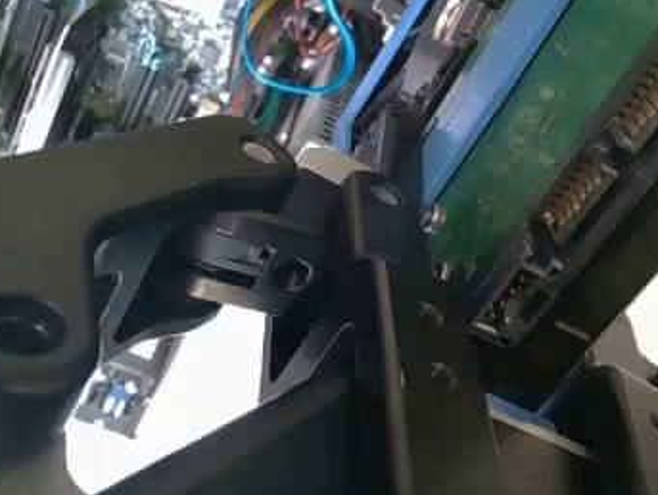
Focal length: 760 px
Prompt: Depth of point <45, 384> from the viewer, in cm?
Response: 6.8 centimetres

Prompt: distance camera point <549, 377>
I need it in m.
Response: 0.112 metres

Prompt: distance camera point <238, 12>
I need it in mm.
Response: 435 millimetres

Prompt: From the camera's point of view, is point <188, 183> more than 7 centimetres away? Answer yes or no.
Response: yes

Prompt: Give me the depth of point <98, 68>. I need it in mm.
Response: 466 millimetres

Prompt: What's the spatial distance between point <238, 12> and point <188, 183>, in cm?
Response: 36.1 centimetres

